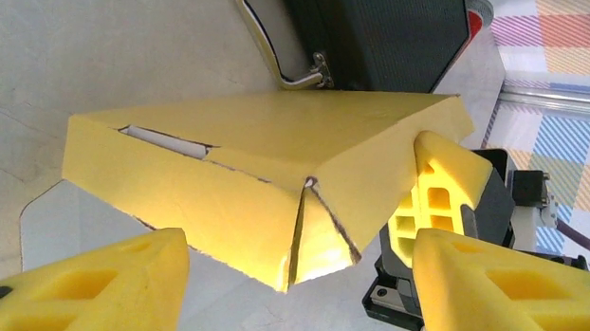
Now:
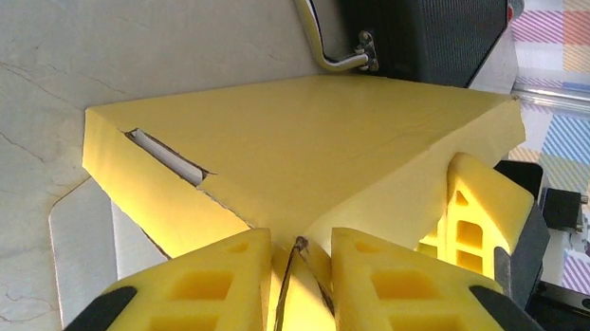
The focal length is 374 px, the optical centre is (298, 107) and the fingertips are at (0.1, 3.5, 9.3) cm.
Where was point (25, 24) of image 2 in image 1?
[3, 71]
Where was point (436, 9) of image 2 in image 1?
[380, 26]
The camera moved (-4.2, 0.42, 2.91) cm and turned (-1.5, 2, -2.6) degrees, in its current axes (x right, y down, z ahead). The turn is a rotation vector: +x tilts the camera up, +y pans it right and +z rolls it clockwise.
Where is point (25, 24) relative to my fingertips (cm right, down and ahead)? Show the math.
Match in image 1: (3, 71)
Lens distortion: small
With the camera's turn undone = (3, 71) rotated by (1.5, -2, 2.6) degrees = (-18, 46)
Parallax in x = -18 − 25 = -43 px
Pixels from centre = -18 − 298 = -316 px
Depth = (focal length × move right − pixels from centre × move ahead) / parallax = (374 × (-4.2) − (-316) × 2.91) / (-43) = (-1570.8 − (-919.56)) / (-43) = -651.24 / (-43) = 15.1 cm
Right of the camera ≈ -11.2 cm
Down from the camera ≈ -3.4 cm
From the fingertips = (right, down, depth) − fingertips = (-11.2, -3.4, 15.1) − (0.1, 3.5, 9.3) = (-11.3, -6.9, 5.8) cm
Between the fingers? no
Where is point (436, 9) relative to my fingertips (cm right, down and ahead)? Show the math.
Match in image 1: (380, 26)
Lens distortion: small
With the camera's turn undone = (380, 26) rotated by (1.5, -2, 2.6) degrees = (371, 20)
Parallax in x = 371 − 436 = -65 px
Pixels from centre = 371 − 298 = 73 px
Depth = (focal length × move right − pixels from centre × move ahead) / parallax = (374 × (-4.2) − 73 × 2.91) / (-65) = (-1570.8 − 212.43) / (-65) = -1783.23 / (-65) = 27.4 cm
Right of the camera ≈ 10.2 cm
Down from the camera ≈ -7.3 cm
From the fingertips = (right, down, depth) − fingertips = (10.2, -7.3, 27.4) − (0.1, 3.5, 9.3) = (10.1, -10.8, 18.1) cm
Between the fingers? no
